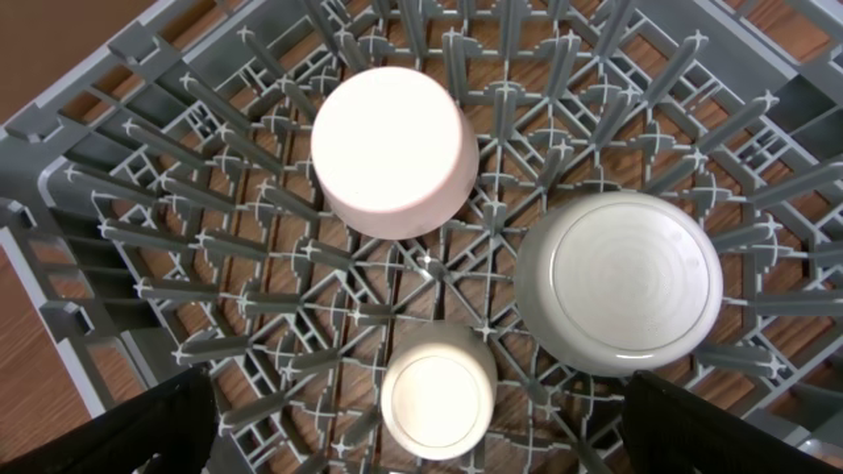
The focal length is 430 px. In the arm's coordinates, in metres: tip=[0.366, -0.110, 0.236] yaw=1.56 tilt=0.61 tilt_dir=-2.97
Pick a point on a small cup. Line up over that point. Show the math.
Small cup: pixel (437, 398)
Going straight down, the gripper lands at: (448, 345)
Offset right in the picture ~ -0.006 m
Offset up in the picture ~ -0.026 m
Picture right, in the arm's axes = (cos(yaw), sin(yaw)) = (cos(1.56), sin(1.56)) = (0.011, 1.000)
Picture up, in the arm's axes = (-sin(yaw), cos(yaw)) = (-1.000, 0.011)
Move = offset right * picture right + offset up * picture up = -0.006 * (0.011, 1.000) + (-0.026) * (-1.000, 0.011) = (0.026, -0.006) m
Target = tip + move = (0.366, -0.110) + (0.026, -0.006) = (0.392, -0.116) m
Length of the move = sqrt(0.026**2 + (-0.006)**2) = 0.027 m
Lined up before the move (within 0.02 m)? 0.027 >= 0.02, so no
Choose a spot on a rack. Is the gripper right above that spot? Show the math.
Rack: pixel (133, 198)
Going straight down, the gripper lands at: (448, 345)
Offset right in the picture ~ -0.268 m
Offset up in the picture ~ 0.106 m
Picture right, in the arm's axes = (cos(yaw), sin(yaw)) = (cos(1.56), sin(1.56)) = (0.011, 1.000)
Picture up, in the arm's axes = (-sin(yaw), cos(yaw)) = (-1.000, 0.011)
Move = offset right * picture right + offset up * picture up = -0.268 * (0.011, 1.000) + 0.106 * (-1.000, 0.011) = (-0.109, -0.267) m
Target = tip + move = (0.366, -0.110) + (-0.109, -0.267) = (0.257, -0.377) m
Length of the move = sqrt((-0.109)**2 + (-0.267)**2) = 0.288 m
Lined up (within 0.02 m)? 0.288 >= 0.02, so no
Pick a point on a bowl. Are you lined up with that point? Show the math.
Bowl: pixel (393, 148)
Going straight down, the gripper lands at: (448, 345)
Offset right in the picture ~ -0.036 m
Offset up in the picture ~ 0.118 m
Picture right, in the arm's axes = (cos(yaw), sin(yaw)) = (cos(1.56), sin(1.56)) = (0.011, 1.000)
Picture up, in the arm's axes = (-sin(yaw), cos(yaw)) = (-1.000, 0.011)
Move = offset right * picture right + offset up * picture up = -0.036 * (0.011, 1.000) + 0.118 * (-1.000, 0.011) = (-0.118, -0.035) m
Target = tip + move = (0.366, -0.110) + (-0.118, -0.035) = (0.248, -0.145) m
Length of the move = sqrt((-0.118)**2 + (-0.035)**2) = 0.123 m
Lined up (within 0.02 m)? 0.123 >= 0.02, so no
